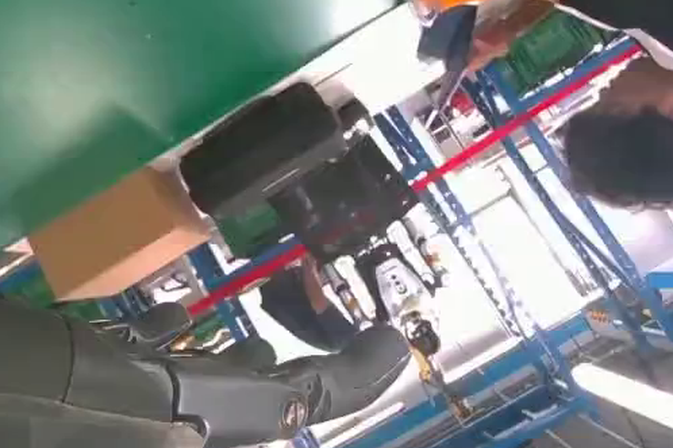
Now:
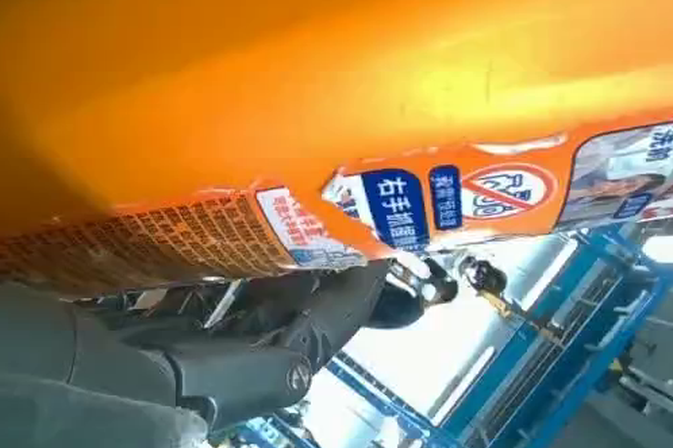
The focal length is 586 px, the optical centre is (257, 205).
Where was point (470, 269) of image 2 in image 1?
[412, 323]
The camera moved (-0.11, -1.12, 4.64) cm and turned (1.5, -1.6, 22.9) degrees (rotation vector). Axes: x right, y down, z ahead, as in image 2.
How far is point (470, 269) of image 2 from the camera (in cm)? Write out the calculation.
Match in image 1: (412, 323)
Lens distortion: small
With the camera's turn undone = (412, 323) rotated by (-1.5, 1.6, -22.9) degrees = (467, 266)
Shift in x = 467 - 470 = -3 px, too small to triangulate
Depth ≈ 319.2 cm
